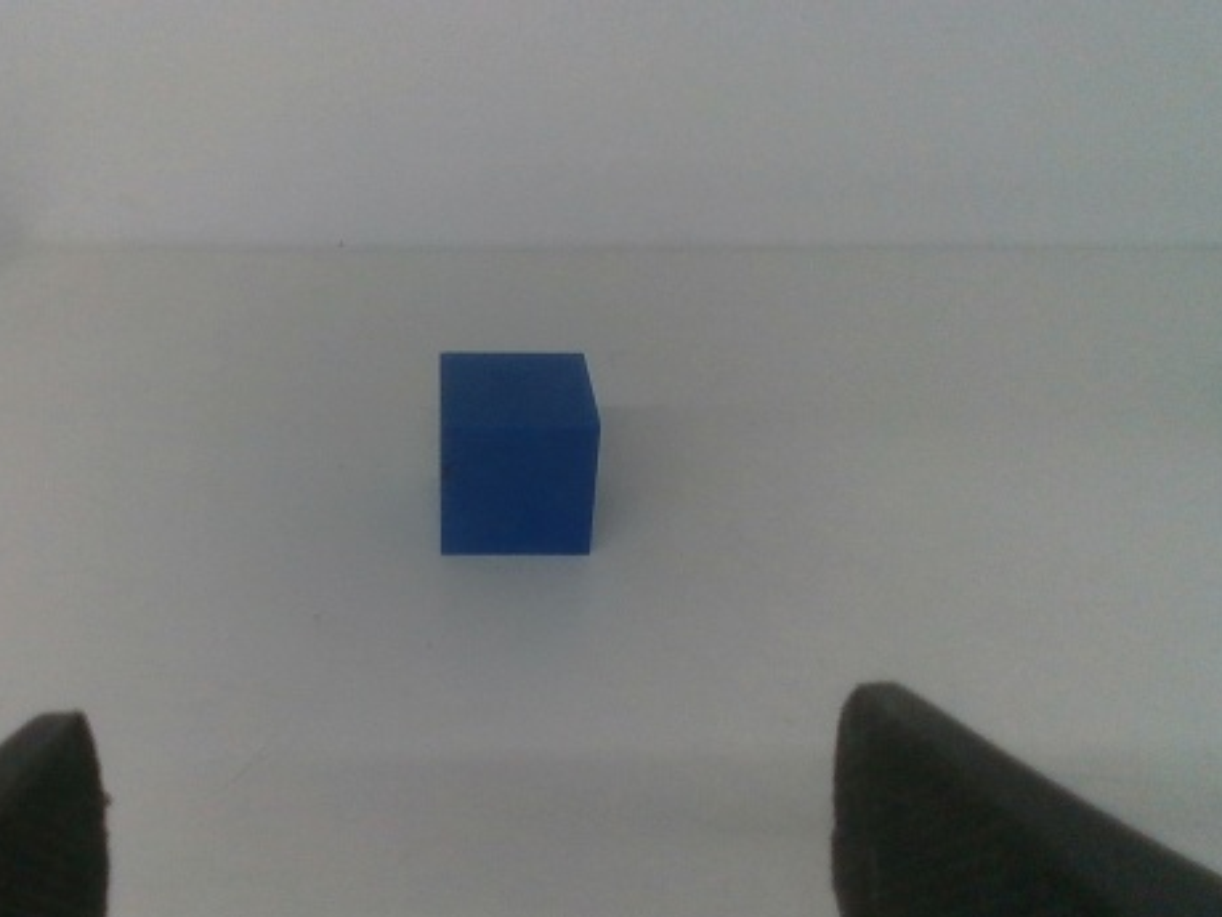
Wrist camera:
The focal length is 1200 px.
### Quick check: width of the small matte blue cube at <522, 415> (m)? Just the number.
0.048

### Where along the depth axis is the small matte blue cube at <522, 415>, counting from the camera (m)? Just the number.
0.372

